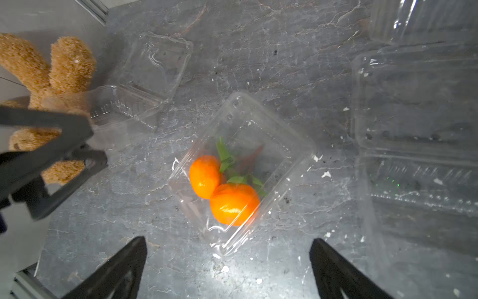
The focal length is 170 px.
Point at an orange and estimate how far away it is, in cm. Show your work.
Pixel: (233, 202)
Edge pixels: (219, 222), (246, 184)
Size in pixels = √((246 - 219)² + (222 - 184)²) = 47 px
Physical size ≈ 5.4 cm
Distance from the camera = focal length · physical size / size in pixels = 170 · 5.4 / 47 = 19.5 cm
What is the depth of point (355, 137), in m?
0.225
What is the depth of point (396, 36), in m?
0.228
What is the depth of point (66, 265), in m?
0.362
